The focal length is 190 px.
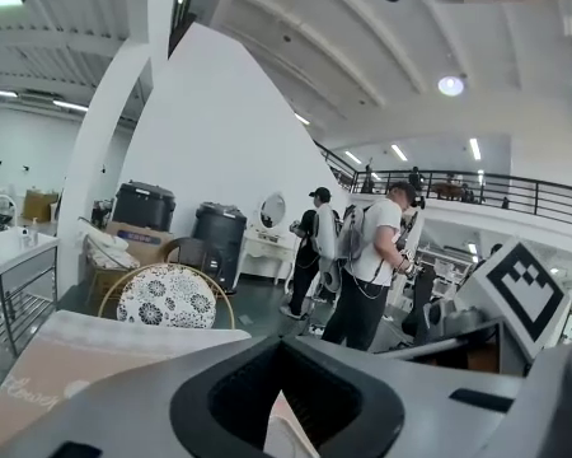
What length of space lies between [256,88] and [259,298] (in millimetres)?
3101

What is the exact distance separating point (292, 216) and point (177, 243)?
2062mm

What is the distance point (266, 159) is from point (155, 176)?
5.199 ft

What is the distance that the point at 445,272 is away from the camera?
3500mm

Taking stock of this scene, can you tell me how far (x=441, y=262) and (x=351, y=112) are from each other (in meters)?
6.084

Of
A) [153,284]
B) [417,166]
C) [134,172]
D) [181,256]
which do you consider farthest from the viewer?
[417,166]

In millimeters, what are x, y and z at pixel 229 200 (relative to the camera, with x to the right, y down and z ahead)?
(-800, -415, 2650)

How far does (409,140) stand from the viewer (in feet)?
19.256

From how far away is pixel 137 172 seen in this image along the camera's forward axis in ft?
6.457

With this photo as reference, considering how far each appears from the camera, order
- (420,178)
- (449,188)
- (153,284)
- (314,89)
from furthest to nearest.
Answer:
(314,89) → (420,178) → (449,188) → (153,284)

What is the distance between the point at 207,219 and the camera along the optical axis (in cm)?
190.0

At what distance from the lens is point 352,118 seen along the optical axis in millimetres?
6679

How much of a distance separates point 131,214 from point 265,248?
5.717 feet

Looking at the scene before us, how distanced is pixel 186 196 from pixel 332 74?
5.914 meters

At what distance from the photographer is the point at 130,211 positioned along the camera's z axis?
144.6cm

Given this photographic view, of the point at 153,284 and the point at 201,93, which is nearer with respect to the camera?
the point at 153,284

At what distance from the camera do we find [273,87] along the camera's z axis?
2733 millimetres

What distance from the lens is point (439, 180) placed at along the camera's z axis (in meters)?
4.498

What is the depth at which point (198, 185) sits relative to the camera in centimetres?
239.3

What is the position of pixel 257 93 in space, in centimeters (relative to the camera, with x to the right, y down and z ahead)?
(-41.0, -208.0, 261.0)

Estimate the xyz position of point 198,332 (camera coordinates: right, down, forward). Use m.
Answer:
(-0.266, 0.317, 0.505)

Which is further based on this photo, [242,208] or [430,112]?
[430,112]

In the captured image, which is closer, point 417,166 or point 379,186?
point 379,186
